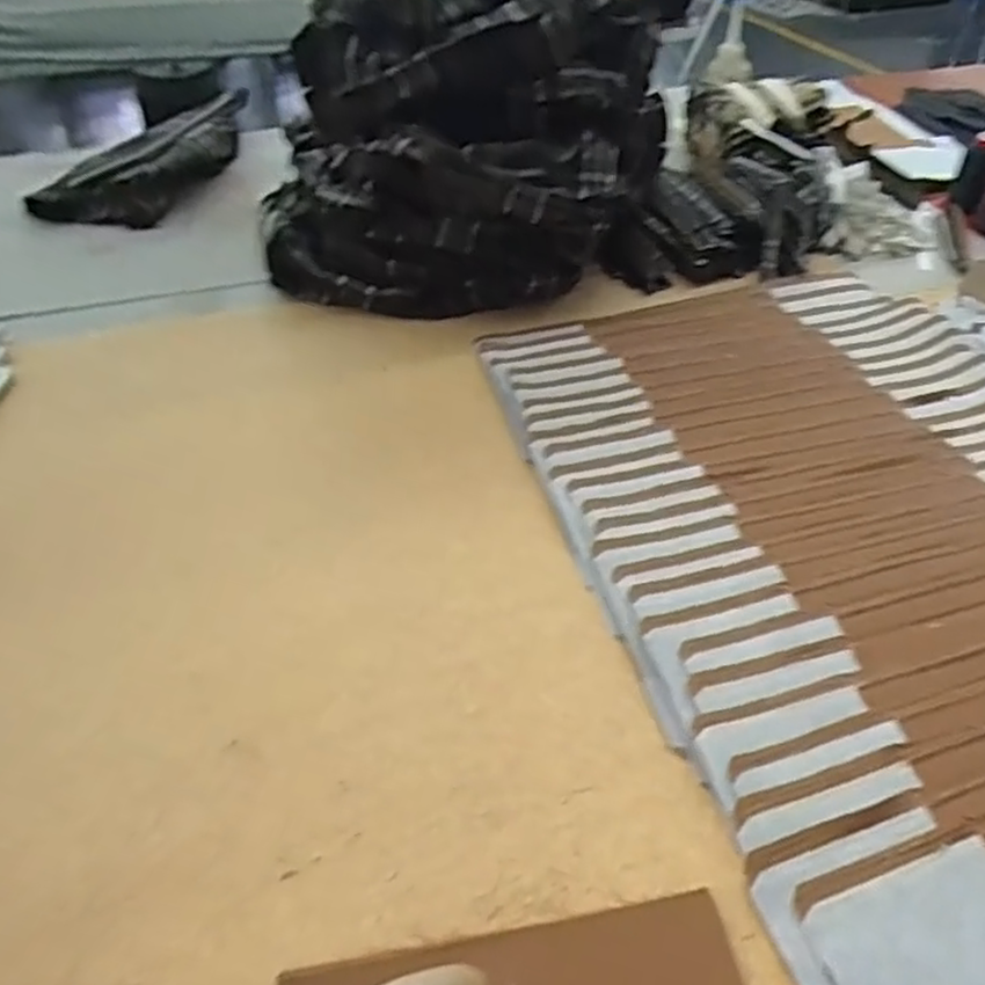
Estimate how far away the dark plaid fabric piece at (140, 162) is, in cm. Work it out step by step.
Edge pixels: (23, 203), (247, 95)
Real size ≈ 29.5 cm
Apparent size = √((247 − 23)² + (203 − 95)²) = 249 px
Focal length ≈ 840 px
Distance from the camera = focal length × real size ÷ apparent size = 840 × 29.5 ÷ 249 = 99.5 cm
